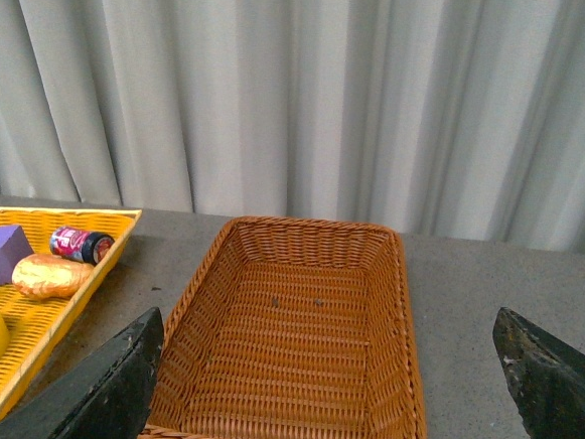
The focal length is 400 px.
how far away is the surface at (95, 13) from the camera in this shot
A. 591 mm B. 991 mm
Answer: A
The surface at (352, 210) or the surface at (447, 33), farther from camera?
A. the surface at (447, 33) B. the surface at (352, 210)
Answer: B
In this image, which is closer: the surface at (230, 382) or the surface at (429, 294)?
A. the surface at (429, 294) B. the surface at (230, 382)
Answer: B
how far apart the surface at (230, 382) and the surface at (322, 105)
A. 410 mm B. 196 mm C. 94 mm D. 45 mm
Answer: A
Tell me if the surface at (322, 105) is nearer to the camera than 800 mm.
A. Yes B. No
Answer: A
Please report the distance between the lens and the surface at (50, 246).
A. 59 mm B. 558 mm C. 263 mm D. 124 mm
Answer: B
